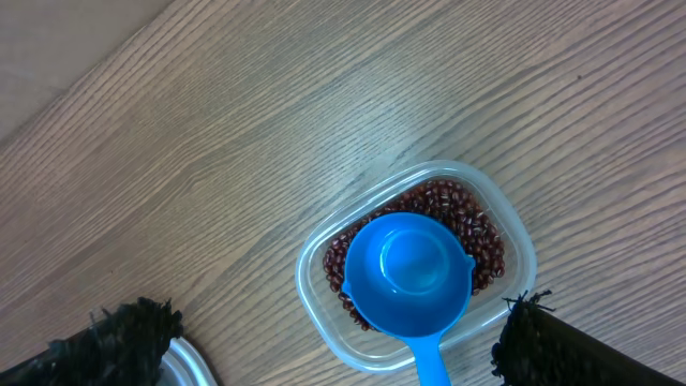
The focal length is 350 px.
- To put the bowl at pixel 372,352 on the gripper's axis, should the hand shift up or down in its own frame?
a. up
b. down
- b
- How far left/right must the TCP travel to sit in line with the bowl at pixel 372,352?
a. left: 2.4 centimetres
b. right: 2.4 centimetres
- b
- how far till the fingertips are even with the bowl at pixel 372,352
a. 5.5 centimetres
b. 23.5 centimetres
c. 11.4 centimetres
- c
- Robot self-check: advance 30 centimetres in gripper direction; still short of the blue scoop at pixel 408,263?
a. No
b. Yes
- a
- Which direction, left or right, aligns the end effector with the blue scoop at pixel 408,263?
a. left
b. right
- b
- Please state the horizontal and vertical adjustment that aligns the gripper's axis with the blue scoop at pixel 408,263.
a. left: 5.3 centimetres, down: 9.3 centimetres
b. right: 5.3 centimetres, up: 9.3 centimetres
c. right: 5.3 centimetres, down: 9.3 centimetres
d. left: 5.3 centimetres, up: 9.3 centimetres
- c
